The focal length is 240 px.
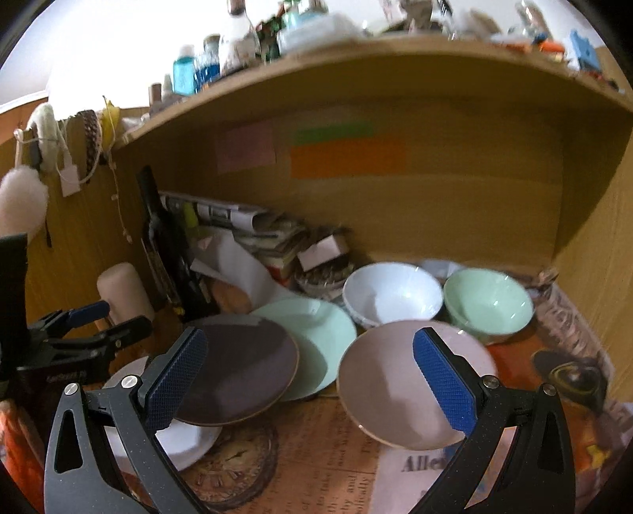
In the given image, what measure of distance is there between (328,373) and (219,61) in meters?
0.408

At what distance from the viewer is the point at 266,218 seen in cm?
42.7

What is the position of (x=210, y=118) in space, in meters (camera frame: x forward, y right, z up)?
(0.313, -0.157, 0.225)

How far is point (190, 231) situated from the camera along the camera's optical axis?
0.370 meters

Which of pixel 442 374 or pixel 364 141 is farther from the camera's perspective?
pixel 364 141

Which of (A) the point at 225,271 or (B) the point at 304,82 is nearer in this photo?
(B) the point at 304,82

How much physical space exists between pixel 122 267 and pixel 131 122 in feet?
0.796

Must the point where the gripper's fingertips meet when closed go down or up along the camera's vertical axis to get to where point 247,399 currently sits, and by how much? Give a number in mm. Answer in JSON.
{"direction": "down", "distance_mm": 104}

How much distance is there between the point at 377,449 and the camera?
16.9 centimetres

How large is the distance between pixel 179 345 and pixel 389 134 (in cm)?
39.2

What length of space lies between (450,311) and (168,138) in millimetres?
564

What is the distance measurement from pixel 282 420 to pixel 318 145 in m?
0.410

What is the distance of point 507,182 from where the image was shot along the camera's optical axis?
29.0 centimetres

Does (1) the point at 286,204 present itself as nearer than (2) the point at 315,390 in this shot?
No

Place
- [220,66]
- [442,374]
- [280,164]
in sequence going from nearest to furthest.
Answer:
[442,374] → [220,66] → [280,164]

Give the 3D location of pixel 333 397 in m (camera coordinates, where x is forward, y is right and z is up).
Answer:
(0.238, 0.026, -0.149)

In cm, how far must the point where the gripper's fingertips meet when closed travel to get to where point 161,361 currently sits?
7.9

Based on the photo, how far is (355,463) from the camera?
6.29 inches

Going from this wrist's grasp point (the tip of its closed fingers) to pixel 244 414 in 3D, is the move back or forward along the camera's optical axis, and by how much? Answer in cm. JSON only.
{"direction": "forward", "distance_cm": 6.0}

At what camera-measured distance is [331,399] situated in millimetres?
234

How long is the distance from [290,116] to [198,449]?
49.8 centimetres

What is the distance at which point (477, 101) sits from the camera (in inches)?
9.88

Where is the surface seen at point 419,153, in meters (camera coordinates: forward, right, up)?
(0.335, 0.175, 0.173)

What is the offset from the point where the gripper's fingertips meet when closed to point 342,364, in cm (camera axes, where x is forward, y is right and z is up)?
(8.5, 2.9, -6.1)

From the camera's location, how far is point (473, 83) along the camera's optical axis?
0.177 meters

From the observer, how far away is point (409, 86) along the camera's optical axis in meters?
0.232

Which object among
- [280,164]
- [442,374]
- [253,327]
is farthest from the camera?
[280,164]
